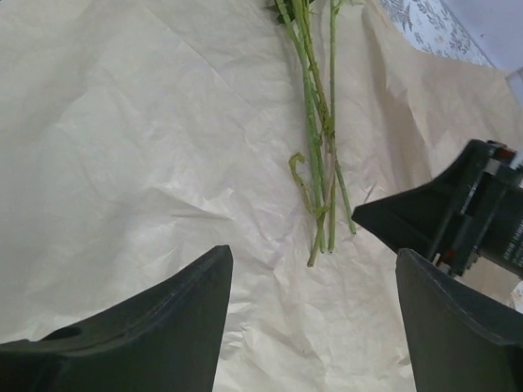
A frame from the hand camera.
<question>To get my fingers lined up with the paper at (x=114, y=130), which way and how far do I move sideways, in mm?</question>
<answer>143 millimetres left.</answer>
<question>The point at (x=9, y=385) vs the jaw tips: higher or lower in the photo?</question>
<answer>Lower.</answer>
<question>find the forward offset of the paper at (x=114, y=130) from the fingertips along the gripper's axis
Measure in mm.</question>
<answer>Approx. 138 millimetres.</answer>
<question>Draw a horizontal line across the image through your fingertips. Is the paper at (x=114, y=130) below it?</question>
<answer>No.</answer>
